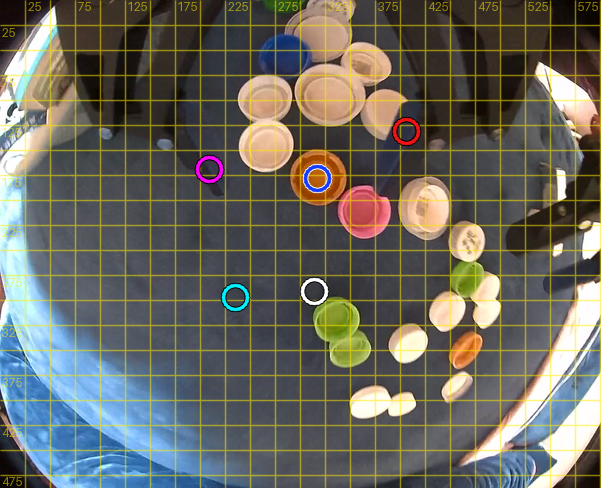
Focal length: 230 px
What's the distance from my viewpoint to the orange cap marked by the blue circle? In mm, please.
123 millimeters.
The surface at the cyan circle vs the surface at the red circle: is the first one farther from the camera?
Yes.
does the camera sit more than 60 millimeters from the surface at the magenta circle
Yes.
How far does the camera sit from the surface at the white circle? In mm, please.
149 millimeters.
